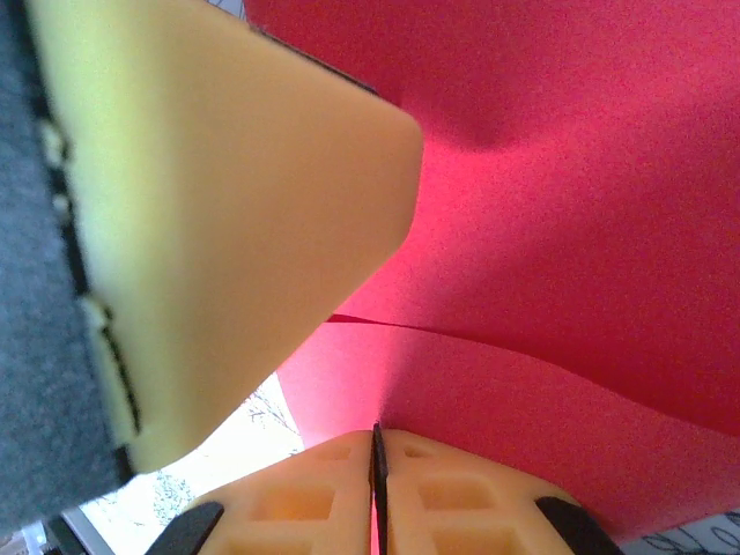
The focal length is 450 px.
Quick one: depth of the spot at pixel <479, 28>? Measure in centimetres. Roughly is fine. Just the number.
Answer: 6
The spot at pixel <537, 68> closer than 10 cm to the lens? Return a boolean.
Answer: True
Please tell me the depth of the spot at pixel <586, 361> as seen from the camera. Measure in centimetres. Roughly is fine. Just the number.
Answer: 6
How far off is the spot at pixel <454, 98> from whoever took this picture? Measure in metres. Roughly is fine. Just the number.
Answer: 0.07
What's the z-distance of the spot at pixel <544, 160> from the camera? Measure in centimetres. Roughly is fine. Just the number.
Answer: 6
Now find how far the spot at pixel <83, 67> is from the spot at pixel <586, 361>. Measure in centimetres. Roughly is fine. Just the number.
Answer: 6
